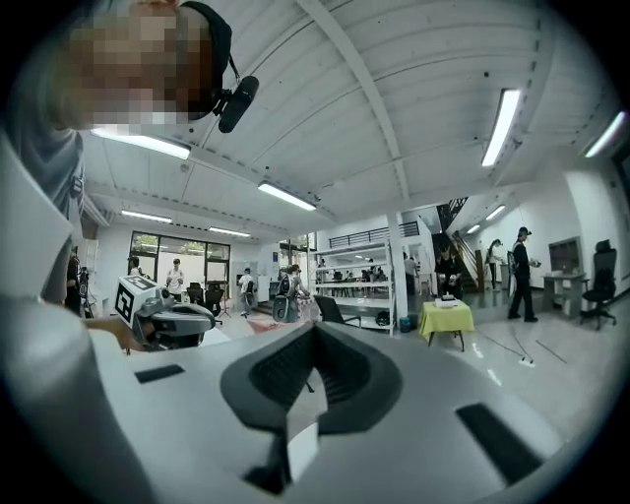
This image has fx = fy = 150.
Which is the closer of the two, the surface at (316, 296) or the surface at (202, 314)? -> the surface at (202, 314)
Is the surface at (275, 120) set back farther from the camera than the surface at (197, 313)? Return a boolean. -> true
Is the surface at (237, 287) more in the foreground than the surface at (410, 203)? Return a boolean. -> false
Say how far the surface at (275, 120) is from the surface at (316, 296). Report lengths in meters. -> 2.29 meters
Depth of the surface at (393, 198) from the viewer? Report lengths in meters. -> 3.06 meters
